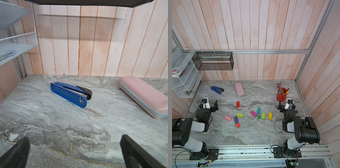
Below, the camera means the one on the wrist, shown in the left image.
Prompt: Relative to my gripper, is the pale pink case at (148, 96) on the left or the right? Tell me briefly.
Response: Pretty sure it's right.

Prompt: Approach-axis distance from fingertips to the pale pink case at (148, 96), please. Give it in inches. Tell me briefly.
Response: 6.6 inches in the pointing direction.

